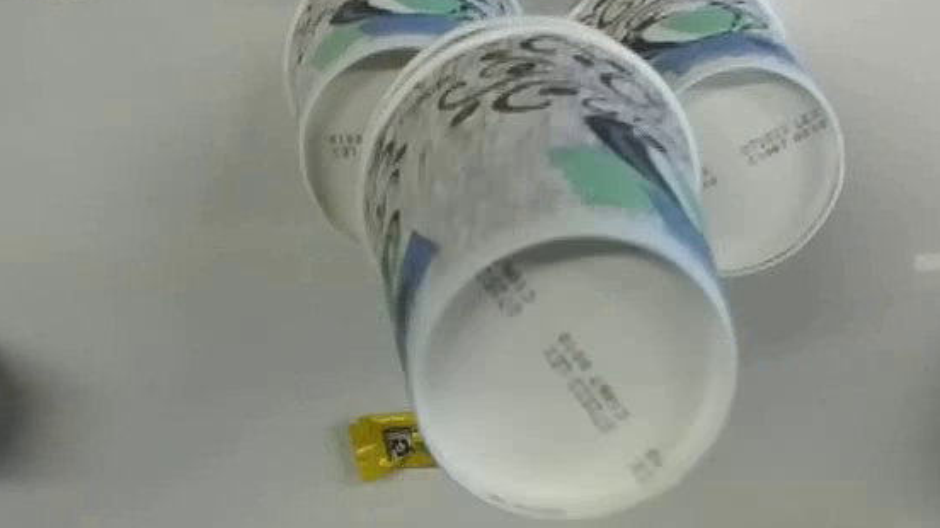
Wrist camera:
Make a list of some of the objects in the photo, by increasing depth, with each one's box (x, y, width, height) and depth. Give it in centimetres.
patterned paper cup: [363, 17, 374, 502]; 25.0 cm
yellow candy wrapper: [349, 414, 89, 68]; 50.8 cm

